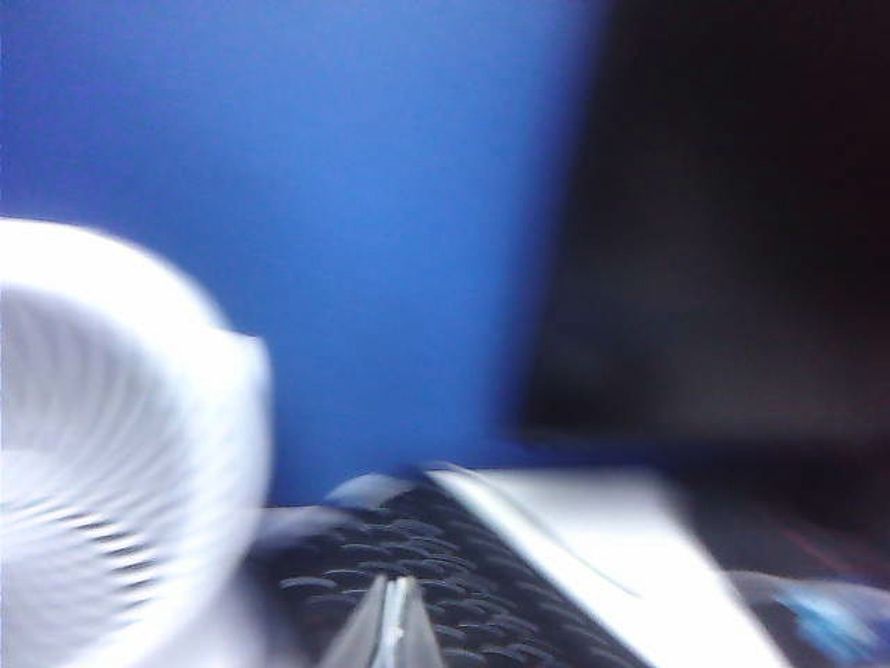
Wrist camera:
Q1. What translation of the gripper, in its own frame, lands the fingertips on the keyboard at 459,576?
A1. right 0.009 metres; down 0.247 metres; forward 0.210 metres

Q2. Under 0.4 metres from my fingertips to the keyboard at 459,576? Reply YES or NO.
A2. YES

